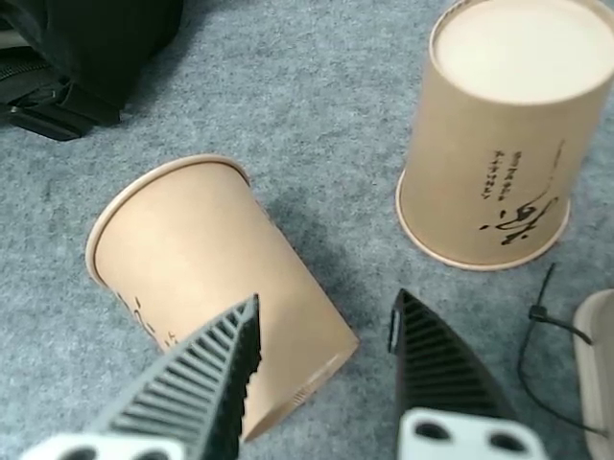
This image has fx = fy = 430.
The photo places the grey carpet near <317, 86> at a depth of 27.6cm.
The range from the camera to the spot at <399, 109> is 25.7cm.
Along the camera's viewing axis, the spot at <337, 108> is 26.5cm out.
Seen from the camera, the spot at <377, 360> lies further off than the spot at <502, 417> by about 11.1cm.
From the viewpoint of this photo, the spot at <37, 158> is 29.3cm away.
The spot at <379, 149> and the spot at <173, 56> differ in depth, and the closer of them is the spot at <379, 149>.
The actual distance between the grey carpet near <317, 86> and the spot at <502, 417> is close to 23.3cm.
